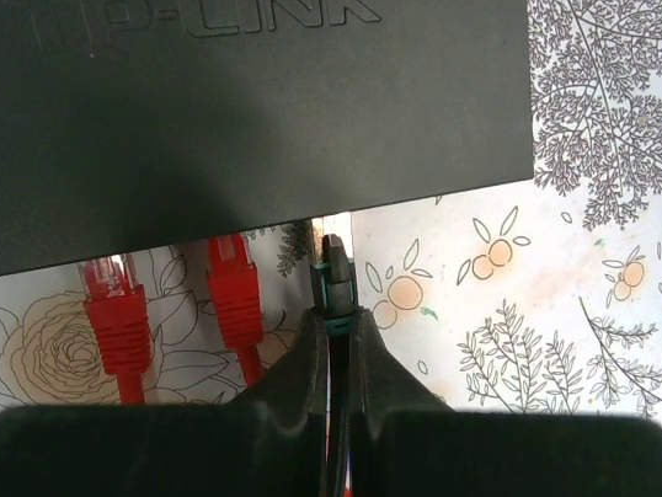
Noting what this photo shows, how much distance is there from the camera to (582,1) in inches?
6.07

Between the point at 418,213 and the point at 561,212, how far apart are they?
0.06 meters

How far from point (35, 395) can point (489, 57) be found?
153 millimetres

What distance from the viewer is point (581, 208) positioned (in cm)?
16.9

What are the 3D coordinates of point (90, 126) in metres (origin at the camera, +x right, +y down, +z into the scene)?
(-0.050, -0.025, 0.102)

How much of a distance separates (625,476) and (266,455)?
2.6 cm

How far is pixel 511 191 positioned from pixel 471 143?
4.6cm

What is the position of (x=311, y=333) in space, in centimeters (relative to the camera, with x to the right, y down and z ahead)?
(-0.5, 2.1, 12.0)

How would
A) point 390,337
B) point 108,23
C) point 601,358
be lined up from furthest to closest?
point 601,358, point 390,337, point 108,23

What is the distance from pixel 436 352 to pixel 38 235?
123 mm

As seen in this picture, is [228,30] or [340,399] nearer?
[228,30]

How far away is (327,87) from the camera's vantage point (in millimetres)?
114

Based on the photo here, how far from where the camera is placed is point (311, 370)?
0.314 ft

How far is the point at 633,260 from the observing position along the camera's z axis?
18.0 cm

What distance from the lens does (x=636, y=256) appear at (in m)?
0.18

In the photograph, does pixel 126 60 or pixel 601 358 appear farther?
pixel 601 358

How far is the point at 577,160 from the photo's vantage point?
6.50 inches

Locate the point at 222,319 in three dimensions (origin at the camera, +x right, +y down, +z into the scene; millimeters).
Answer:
(-30, 19, 133)

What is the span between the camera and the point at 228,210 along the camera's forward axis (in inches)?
4.50

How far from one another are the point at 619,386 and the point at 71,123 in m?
0.21

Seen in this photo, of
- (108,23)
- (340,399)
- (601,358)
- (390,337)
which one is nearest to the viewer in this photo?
(108,23)

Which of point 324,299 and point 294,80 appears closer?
point 294,80

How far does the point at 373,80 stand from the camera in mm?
115
